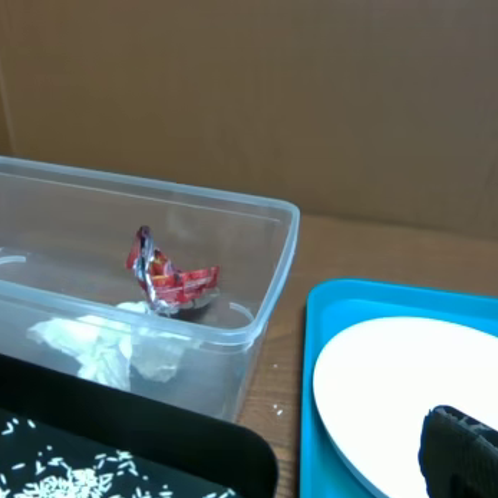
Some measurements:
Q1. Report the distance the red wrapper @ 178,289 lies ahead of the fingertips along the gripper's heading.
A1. Roughly 0.228 m ahead of the tips.

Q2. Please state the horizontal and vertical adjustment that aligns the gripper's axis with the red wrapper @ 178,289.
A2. Go 0.016 m left and 0.099 m down.

